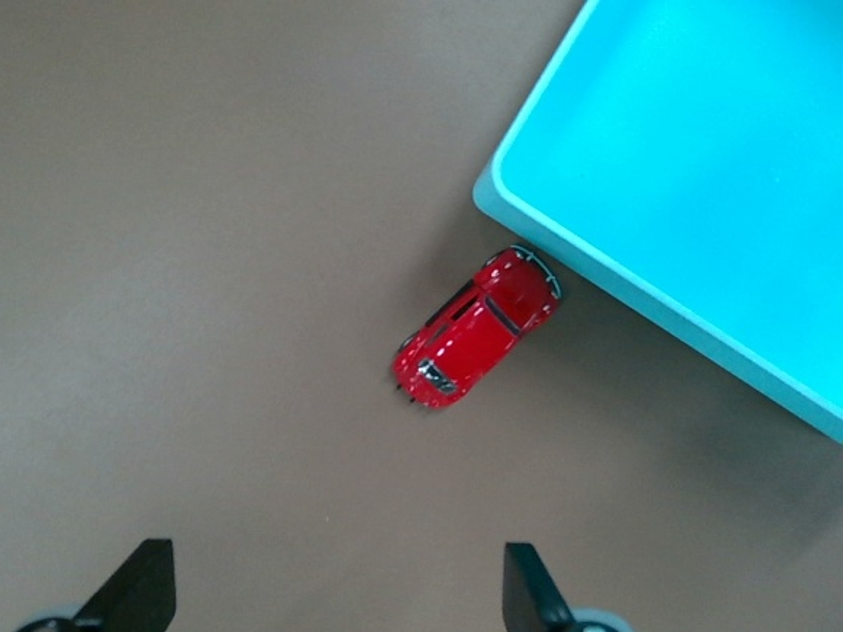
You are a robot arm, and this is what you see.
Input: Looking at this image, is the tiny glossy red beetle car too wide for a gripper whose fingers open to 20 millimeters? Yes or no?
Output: yes
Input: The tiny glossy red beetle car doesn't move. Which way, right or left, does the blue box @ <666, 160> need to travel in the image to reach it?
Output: left
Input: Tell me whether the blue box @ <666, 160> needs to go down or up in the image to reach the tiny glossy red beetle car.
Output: down
